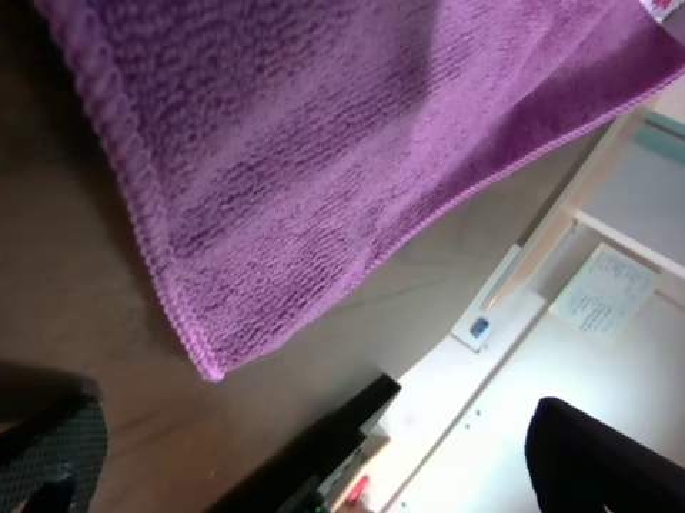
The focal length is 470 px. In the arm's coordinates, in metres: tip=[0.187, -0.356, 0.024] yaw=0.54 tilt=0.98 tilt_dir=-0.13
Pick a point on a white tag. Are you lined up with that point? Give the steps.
White tag: at (684, 27)
Spot straight below the gripper: (205, 329)
Error right in the image ≈ 0.208 m
Error up in the image ≈ -0.002 m
Image right, in the arm's axes = (cos(yaw), sin(yaw)) = (cos(0.54), sin(0.54)) = (0.858, 0.514)
Image up, in the arm's axes = (-sin(yaw), cos(yaw)) = (-0.514, 0.858)
Move = error right · image right + error up · image up = 0.208 · (0.858, 0.514) + (-0.002) · (-0.514, 0.858) = (0.179, 0.105) m
Goal = tip + move = (0.187, -0.356) + (0.179, 0.105) = (0.366, -0.251) m
Length of the move = √(0.179² + 0.105²) = 0.208 m
Lined up (within 0.02 m)? 0.208 ≥ 0.02, so no
